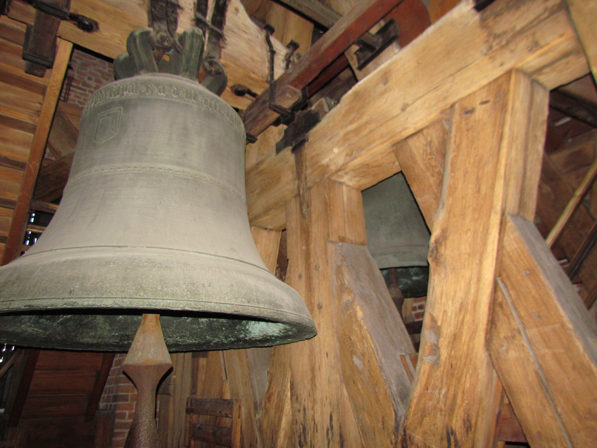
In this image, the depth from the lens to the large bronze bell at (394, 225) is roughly 3.00 m.
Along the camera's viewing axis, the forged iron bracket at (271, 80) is 2.88 m out.
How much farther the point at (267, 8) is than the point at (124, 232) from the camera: 1.34 m.
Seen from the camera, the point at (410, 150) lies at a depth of 2.22 m.
